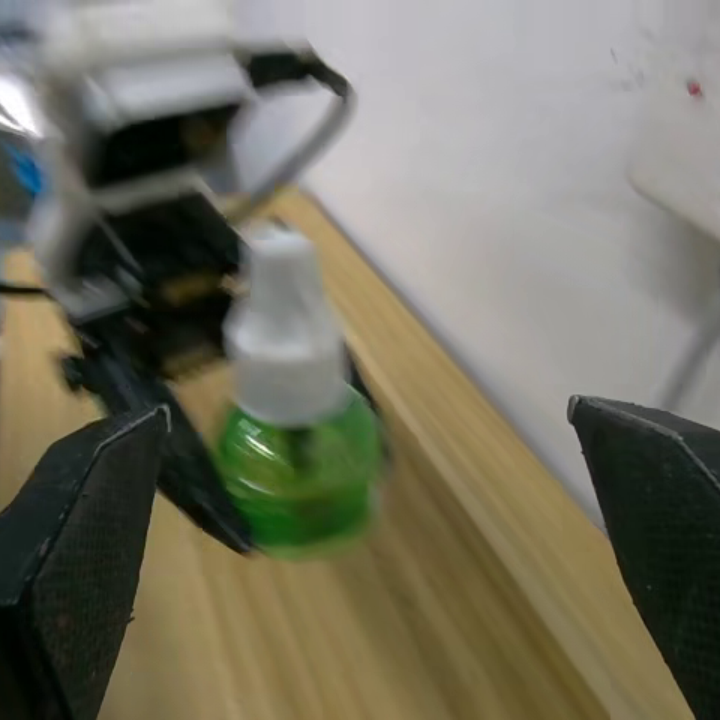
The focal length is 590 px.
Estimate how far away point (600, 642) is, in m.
0.25
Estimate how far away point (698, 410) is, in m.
0.26
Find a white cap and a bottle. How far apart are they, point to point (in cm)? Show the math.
White cap: at (284, 336), depth ≈ 13.3 cm
Bottle: at (300, 450), depth ≈ 14.4 cm
Offset across the image ≈ 2.8 cm
Depth offset = 14.4 - 13.3 = 1.1 cm
Straight-line distance = √(offset across the image² + depth offset²) = √(2.8² + 1.1²) = 3.0 cm
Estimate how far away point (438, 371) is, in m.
0.38
